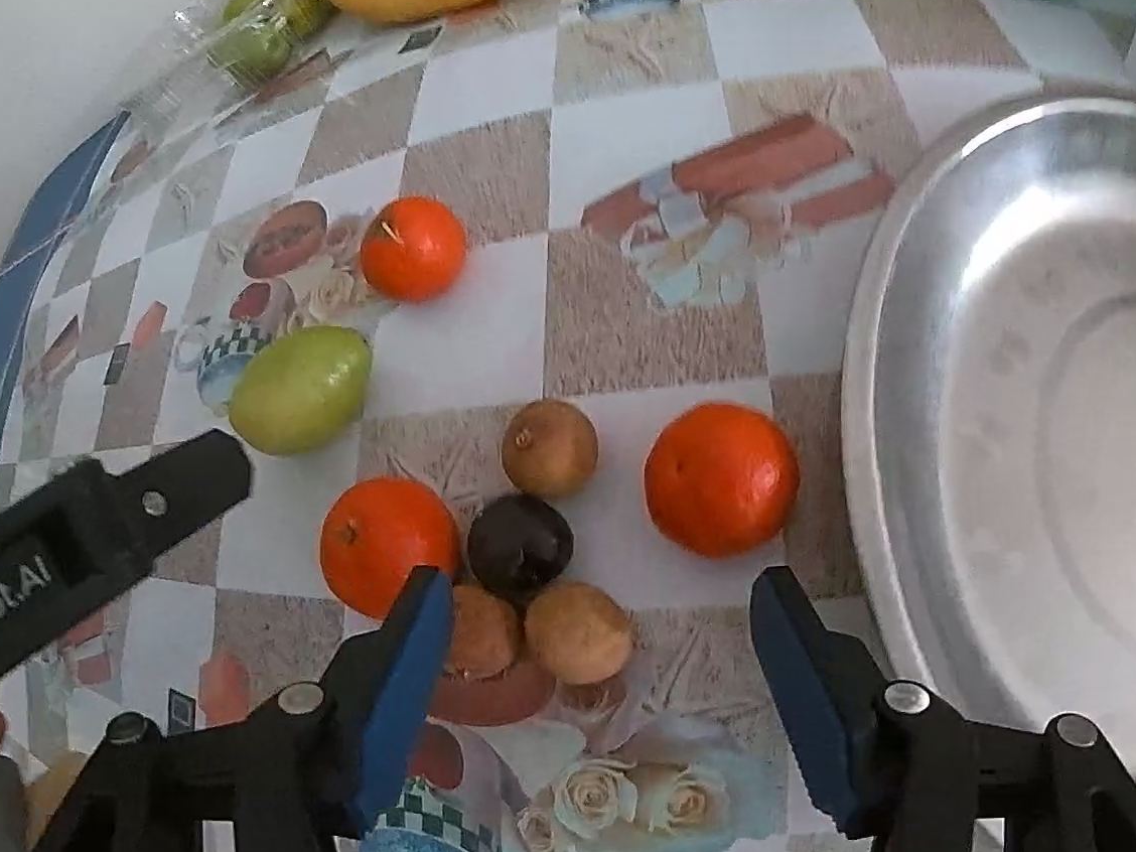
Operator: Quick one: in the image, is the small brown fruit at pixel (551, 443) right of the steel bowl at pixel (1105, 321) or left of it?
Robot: left
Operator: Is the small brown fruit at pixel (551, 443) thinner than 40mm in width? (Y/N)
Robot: Y
